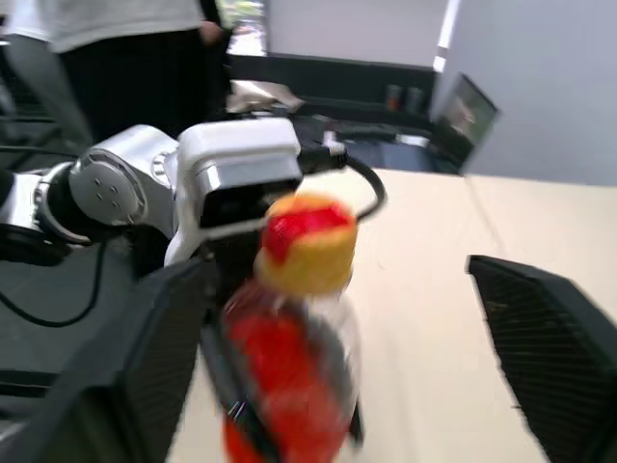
For the cap @ (306,242), the width is 29 millimeters.
Relative to the camera, the cap @ (306,242) sits at a depth of 112 millimeters.
